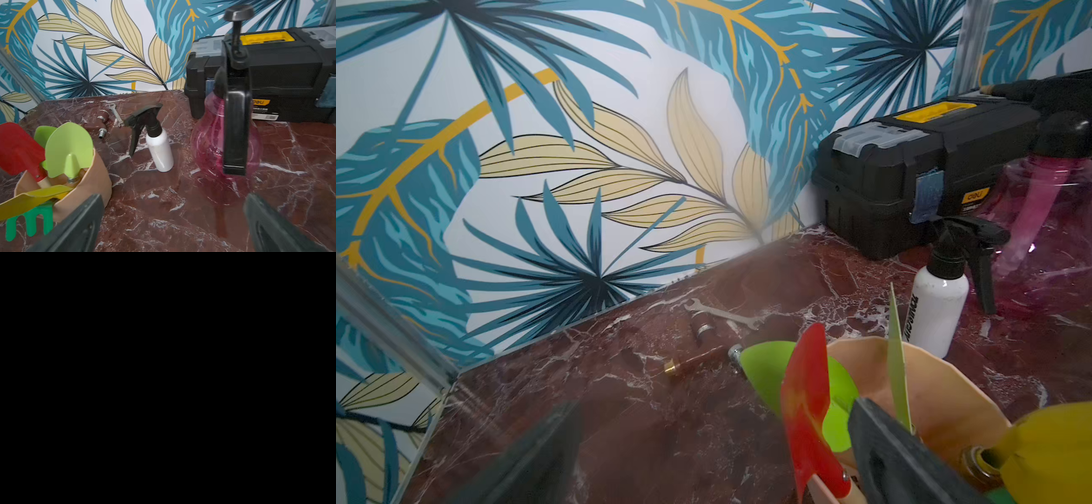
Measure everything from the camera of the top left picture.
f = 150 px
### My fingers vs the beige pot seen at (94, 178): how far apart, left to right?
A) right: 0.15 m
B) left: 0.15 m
B)

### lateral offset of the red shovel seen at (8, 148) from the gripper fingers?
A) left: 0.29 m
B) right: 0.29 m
A)

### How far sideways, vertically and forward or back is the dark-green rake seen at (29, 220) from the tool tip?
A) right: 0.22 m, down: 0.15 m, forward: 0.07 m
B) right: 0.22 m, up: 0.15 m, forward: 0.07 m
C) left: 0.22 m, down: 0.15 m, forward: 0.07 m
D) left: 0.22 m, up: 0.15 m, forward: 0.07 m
C)

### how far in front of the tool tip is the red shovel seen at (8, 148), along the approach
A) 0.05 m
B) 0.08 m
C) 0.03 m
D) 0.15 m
D)

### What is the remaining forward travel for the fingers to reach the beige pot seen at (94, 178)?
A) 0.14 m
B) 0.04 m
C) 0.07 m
A)

